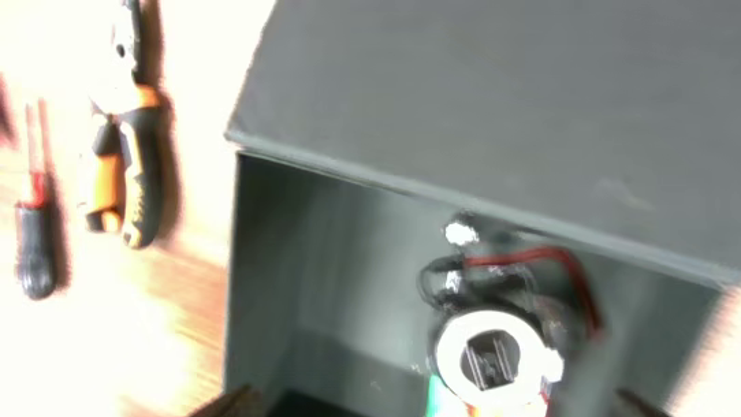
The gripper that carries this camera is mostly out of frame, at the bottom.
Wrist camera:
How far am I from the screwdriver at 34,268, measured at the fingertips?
Approximately 36.5 cm
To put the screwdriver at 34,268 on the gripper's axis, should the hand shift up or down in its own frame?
Down
